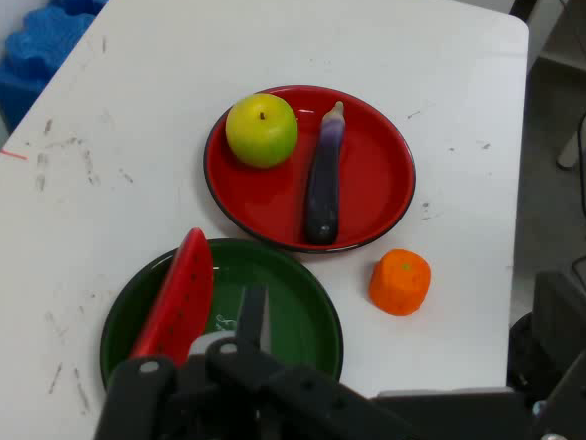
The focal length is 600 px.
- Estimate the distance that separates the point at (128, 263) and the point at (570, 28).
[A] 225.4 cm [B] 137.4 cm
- [B]
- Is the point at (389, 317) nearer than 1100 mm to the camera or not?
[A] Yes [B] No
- [A]
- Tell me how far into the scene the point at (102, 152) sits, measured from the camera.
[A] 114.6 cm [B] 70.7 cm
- [B]
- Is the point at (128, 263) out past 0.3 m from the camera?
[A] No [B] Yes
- [B]
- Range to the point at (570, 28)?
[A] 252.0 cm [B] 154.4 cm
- [B]
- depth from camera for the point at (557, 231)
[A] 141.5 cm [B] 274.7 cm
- [A]
